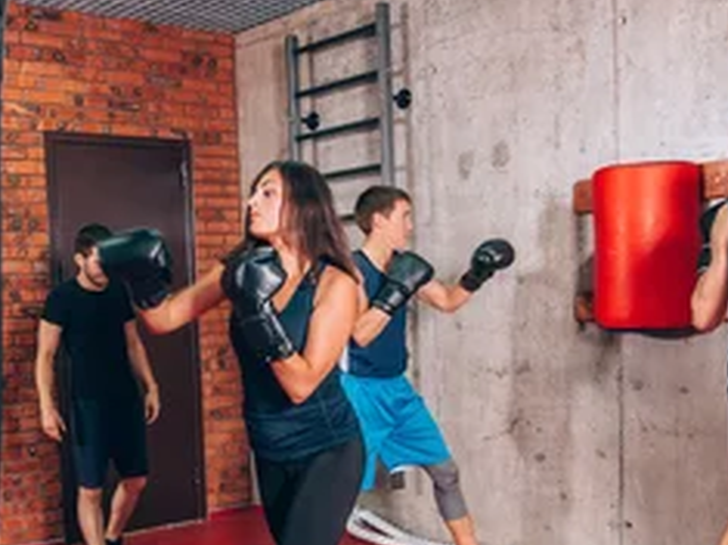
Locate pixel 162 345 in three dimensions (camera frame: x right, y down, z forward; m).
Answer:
(-1.11, 0.40, 5.73)

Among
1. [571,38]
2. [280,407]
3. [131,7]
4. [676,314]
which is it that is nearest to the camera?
[280,407]

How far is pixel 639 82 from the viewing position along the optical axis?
14.2 ft

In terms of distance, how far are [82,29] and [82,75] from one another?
235 millimetres

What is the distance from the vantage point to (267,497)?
2474mm

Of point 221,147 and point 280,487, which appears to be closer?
point 280,487

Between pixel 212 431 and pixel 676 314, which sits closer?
pixel 676 314

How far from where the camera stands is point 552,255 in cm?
462

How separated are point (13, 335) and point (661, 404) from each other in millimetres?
3023

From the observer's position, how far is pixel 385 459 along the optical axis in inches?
164

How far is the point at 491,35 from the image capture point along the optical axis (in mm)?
4882

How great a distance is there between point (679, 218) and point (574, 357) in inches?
34.7

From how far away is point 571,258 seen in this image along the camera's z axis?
455 cm

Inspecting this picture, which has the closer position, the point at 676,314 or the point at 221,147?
the point at 676,314

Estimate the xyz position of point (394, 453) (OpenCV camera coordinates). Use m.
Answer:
(0.12, 0.72, 4.18)

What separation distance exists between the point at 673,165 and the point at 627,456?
1184 millimetres

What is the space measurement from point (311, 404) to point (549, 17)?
2715mm

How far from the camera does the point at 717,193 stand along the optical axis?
4.02m

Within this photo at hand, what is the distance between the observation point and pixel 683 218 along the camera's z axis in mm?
3842

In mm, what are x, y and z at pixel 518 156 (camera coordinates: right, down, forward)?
(633, -476, 4753)

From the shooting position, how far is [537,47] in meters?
4.69

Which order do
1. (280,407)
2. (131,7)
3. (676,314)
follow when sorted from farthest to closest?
(131,7) > (676,314) > (280,407)

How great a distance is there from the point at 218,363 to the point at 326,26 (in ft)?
6.24
